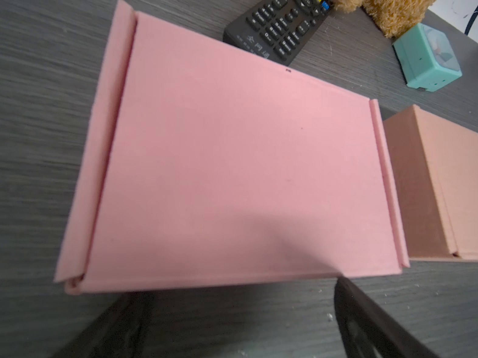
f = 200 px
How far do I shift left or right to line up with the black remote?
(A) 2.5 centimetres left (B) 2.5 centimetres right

B

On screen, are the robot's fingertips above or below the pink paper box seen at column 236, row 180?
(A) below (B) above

A

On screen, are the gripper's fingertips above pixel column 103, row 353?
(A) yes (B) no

A

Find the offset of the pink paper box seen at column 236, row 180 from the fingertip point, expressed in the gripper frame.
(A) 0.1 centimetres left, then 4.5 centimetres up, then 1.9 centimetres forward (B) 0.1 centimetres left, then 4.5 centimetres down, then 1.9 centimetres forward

A

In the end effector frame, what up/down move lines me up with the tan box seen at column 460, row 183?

1.4 centimetres up.

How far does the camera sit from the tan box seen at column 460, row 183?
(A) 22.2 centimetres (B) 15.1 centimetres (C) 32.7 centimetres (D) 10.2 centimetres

B

